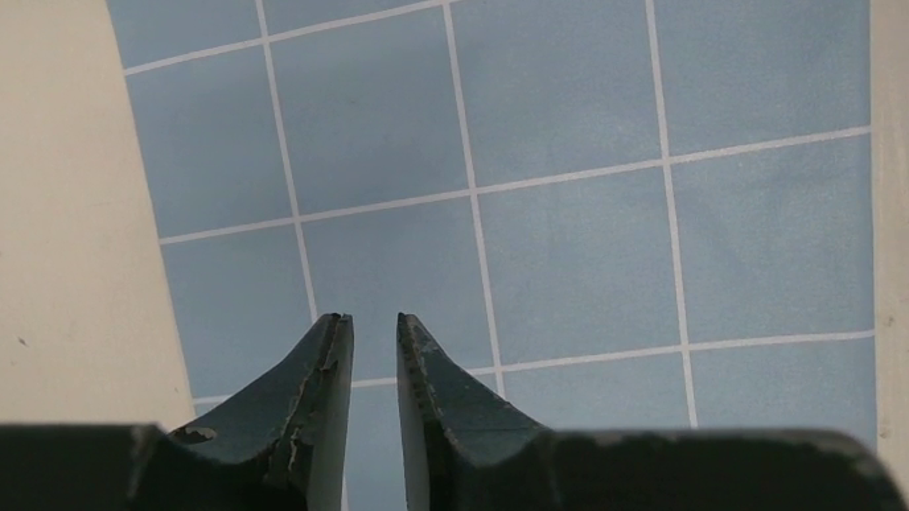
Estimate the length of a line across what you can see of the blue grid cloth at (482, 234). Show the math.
True size ≈ 31.3 cm
Opposite edges: (161, 239), (870, 230)
Apparent size = √((870 − 161)² + (239 − 230)²) = 709 px
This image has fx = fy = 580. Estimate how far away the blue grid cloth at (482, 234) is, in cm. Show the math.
Depth = focal length × true size ÷ apparent size = 580 × 31.3 ÷ 709 = 25.6 cm
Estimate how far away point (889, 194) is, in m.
0.230
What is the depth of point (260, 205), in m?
0.272
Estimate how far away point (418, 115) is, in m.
0.254
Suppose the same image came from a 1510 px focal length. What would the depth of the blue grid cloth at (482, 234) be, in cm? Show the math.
Depth = focal length × true size ÷ apparent size = 1510 × 31.3 ÷ 709 = 66.7 cm
